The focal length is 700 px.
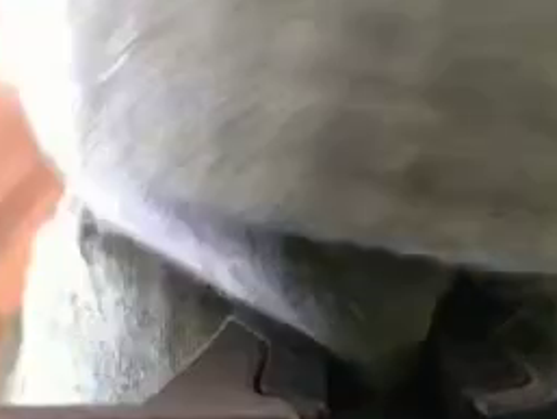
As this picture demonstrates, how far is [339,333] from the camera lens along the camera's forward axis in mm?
72

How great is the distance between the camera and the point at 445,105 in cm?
6.7

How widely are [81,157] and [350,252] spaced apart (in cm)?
3.0

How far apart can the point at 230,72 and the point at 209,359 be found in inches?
1.07

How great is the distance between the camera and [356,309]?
0.240 feet

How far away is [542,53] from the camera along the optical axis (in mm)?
67

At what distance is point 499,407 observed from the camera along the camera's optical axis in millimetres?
57

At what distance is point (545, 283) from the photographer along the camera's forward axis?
77 mm

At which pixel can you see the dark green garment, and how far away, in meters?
[393,320], 0.073 meters

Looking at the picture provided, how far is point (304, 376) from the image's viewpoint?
6.4 centimetres

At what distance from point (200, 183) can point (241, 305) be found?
0.015 m

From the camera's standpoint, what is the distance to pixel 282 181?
0.068m

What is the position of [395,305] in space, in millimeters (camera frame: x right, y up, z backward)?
(12, -10, -73)

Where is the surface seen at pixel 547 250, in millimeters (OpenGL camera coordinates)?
(28, -4, -72)
